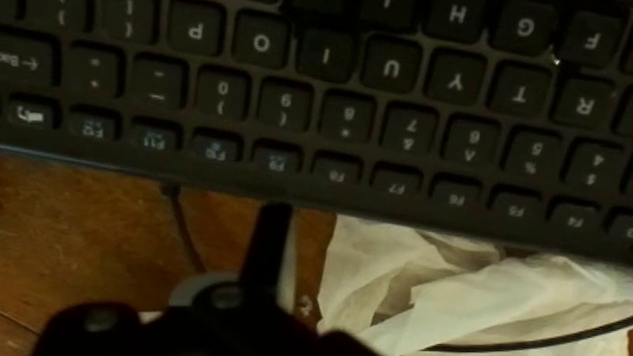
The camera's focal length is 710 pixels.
Query: What's the range from the camera to the spot at (163, 77) (centimeters)?
Result: 21.0cm
Query: camera to the spot at (318, 201) distance pls
Use centimeters.
Result: 22.8cm
Query: So is the spot at (154, 237) further from the camera than 19cm, would you say?
Result: yes
